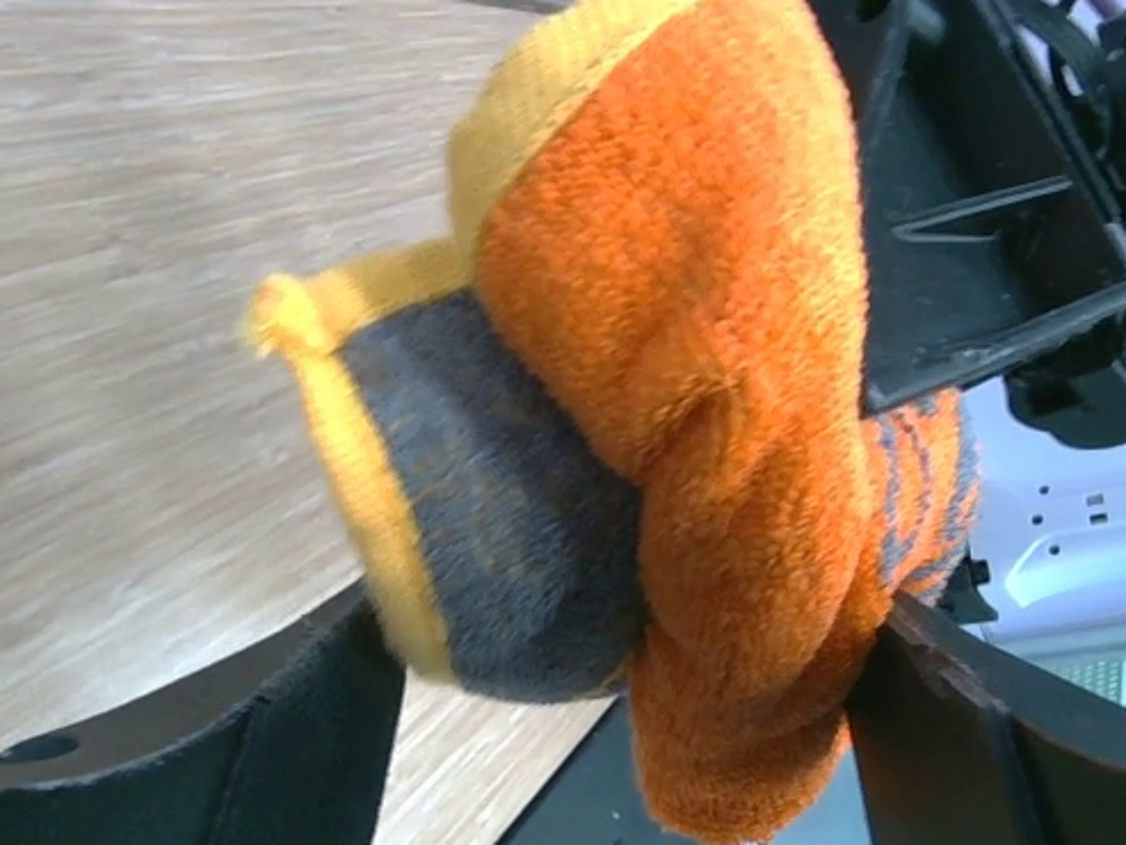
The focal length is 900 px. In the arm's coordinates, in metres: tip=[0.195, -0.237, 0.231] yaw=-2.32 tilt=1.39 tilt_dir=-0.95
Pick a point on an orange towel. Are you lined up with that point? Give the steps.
Orange towel: at (656, 211)
Going straight down, the gripper lands at: (119, 725)
Gap right in the picture ≈ -0.053 m (measured parallel to the ground, though from here the point appears right of the landing spot)
Gap up in the picture ≈ 0.014 m
Picture right, in the arm's axes = (cos(yaw), sin(yaw)) = (cos(-2.32), sin(-2.32)) = (-0.681, -0.732)
Picture up, in the arm's axes = (-sin(yaw), cos(yaw)) = (0.732, -0.681)
Move = gap right × picture right + gap up × picture up = -0.053 × (-0.681, -0.732) + 0.014 × (0.732, -0.681) = (0.046, 0.029) m
Target = tip + move = (0.195, -0.237) + (0.046, 0.029) = (0.241, -0.208) m
Length of the move = √(0.046² + 0.029²) = 0.054 m
Lined up (within 0.02 m)? 0.054 ≥ 0.02, so no
